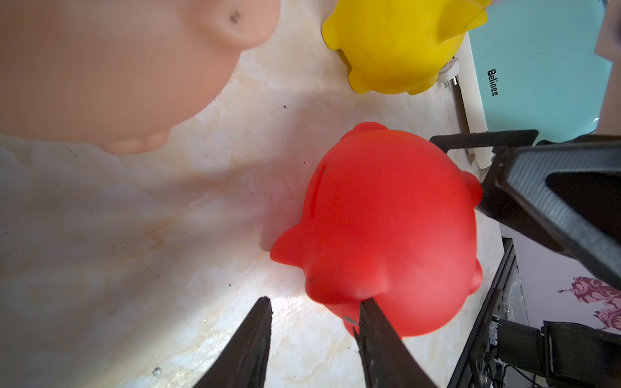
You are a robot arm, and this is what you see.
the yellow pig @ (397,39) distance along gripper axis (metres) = 0.137
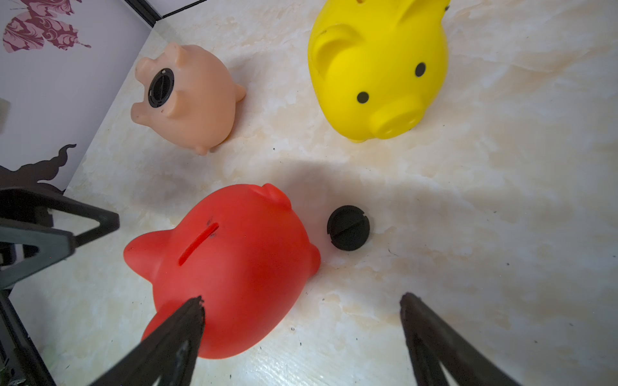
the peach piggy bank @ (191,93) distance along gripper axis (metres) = 0.188
